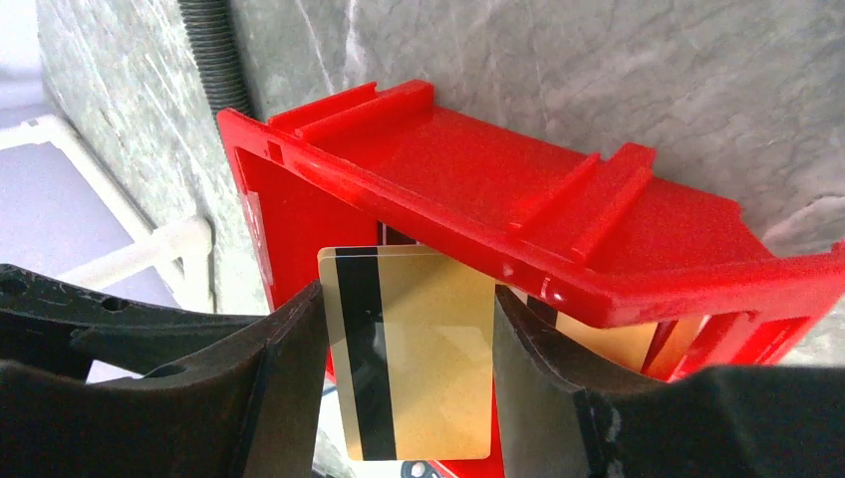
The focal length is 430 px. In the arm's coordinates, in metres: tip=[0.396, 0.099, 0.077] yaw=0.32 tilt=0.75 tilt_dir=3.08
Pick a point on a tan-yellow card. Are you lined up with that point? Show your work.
Tan-yellow card: pixel (409, 301)
Spot straight below the gripper: (413, 291)
Error right in the image ≈ 0.007 m
Error up in the image ≈ 0.006 m (measured parallel to the ground, though from here the point appears below the landing spot)
Image right, in the arm's axes = (cos(yaw), sin(yaw)) = (cos(0.32), sin(0.32)) = (0.949, 0.315)
Image up, in the arm's axes = (-sin(yaw), cos(yaw)) = (-0.315, 0.949)
Move = error right × image right + error up × image up = 0.007 × (0.949, 0.315) + 0.006 × (-0.315, 0.949) = (0.005, 0.008) m
New position = tip + move = (0.396, 0.099) + (0.005, 0.008) = (0.401, 0.107) m
Distance to move = √(0.005² + 0.008²) = 0.009 m
Lined up (within 0.02 m)? 0.009 < 0.02, so yes
